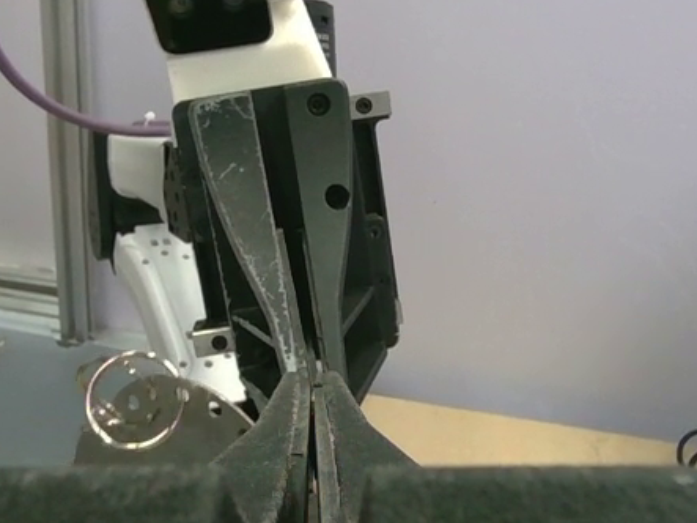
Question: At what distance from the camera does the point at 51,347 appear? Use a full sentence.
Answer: From the lens, the point at 51,347 is about 0.764 meters away.

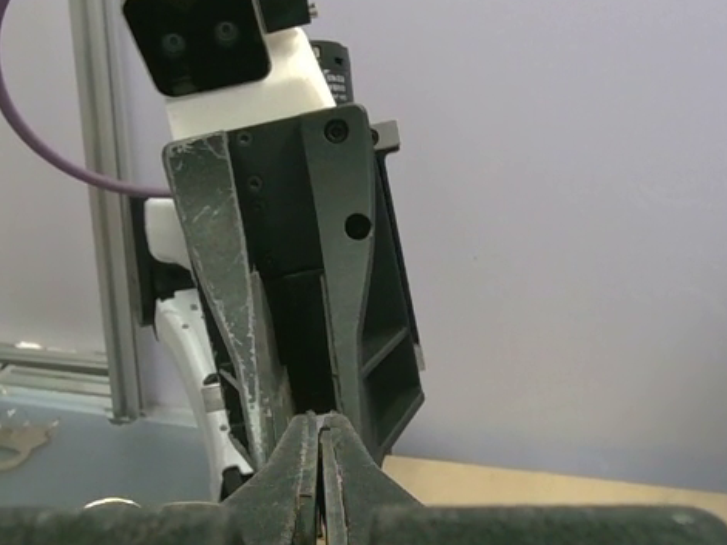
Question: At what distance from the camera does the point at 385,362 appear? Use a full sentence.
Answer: From the lens, the point at 385,362 is about 0.220 meters away.

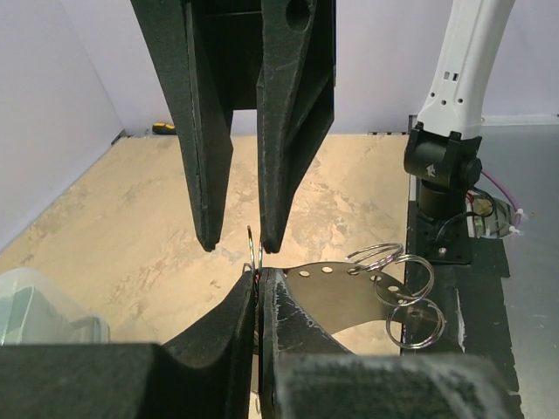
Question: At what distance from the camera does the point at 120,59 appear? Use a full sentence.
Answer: From the lens, the point at 120,59 is about 0.887 meters away.

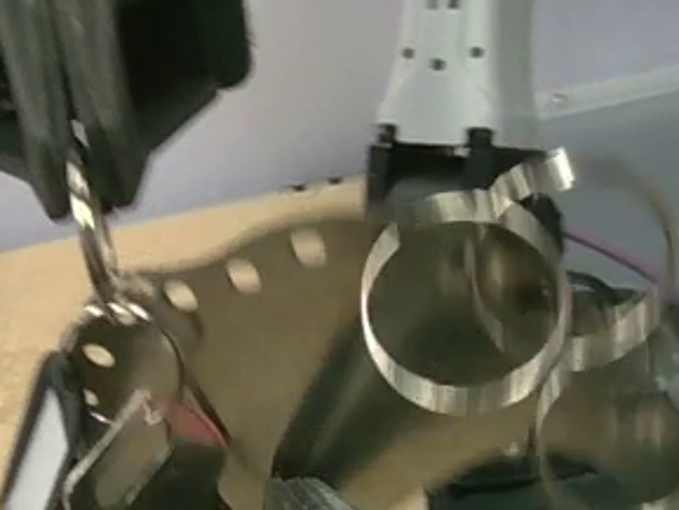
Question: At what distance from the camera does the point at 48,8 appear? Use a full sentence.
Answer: From the lens, the point at 48,8 is about 0.136 meters away.

